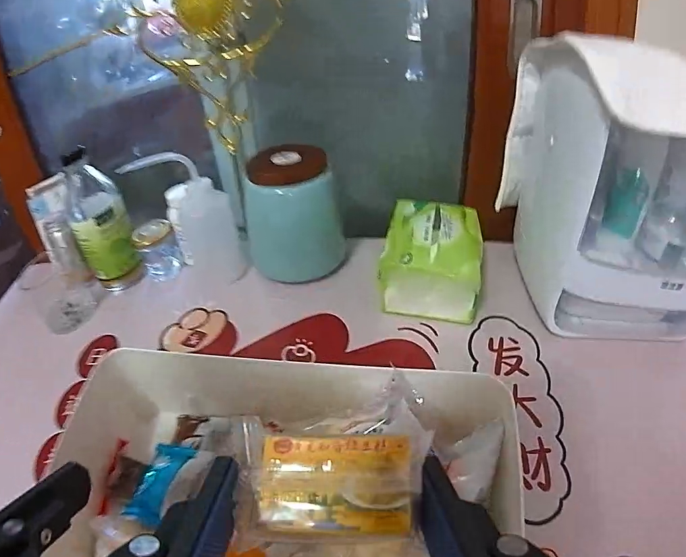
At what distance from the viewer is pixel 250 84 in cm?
44.8

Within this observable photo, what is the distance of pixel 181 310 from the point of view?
1.495ft

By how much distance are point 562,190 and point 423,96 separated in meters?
0.215

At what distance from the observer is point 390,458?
10.4 centimetres

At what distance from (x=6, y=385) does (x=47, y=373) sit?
0.075m

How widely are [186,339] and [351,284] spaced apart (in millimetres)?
193

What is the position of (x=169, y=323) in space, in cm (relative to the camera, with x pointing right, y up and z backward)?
(-19.8, -4.6, -43.9)

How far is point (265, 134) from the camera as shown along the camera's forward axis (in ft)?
1.615

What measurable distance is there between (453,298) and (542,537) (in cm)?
23.8

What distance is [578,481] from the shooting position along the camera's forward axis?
274 millimetres

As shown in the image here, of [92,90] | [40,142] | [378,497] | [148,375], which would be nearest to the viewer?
[378,497]

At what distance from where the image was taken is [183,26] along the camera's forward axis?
15.28 inches

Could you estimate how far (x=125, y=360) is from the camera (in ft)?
0.978

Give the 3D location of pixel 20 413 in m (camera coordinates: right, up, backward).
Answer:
(-0.371, -0.135, -0.348)

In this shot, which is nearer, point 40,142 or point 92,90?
point 92,90

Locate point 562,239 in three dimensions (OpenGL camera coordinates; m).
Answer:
(0.195, 0.043, -0.333)

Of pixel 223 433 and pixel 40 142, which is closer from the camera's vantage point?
pixel 223 433

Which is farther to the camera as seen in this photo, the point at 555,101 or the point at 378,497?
the point at 555,101

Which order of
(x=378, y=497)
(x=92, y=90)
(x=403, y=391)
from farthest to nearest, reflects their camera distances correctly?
(x=92, y=90)
(x=403, y=391)
(x=378, y=497)

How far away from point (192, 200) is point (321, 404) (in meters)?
0.265

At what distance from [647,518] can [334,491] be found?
1.089 feet

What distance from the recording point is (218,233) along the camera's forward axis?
17.72 inches

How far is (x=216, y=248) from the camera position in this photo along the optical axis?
0.461 metres
